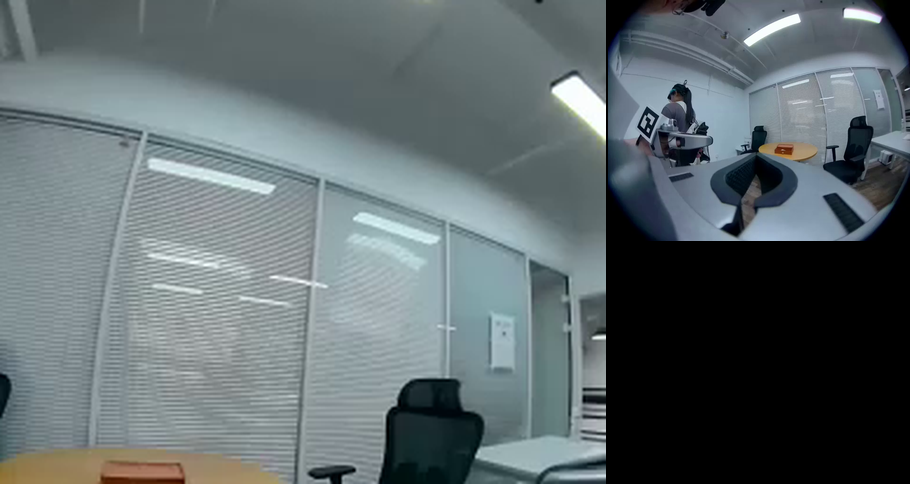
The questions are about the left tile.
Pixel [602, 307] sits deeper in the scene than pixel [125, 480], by 2.64 meters.
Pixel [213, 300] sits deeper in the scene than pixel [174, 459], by 0.60 meters.
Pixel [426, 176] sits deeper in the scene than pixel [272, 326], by 0.86 meters.
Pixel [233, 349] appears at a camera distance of 1.87 meters.
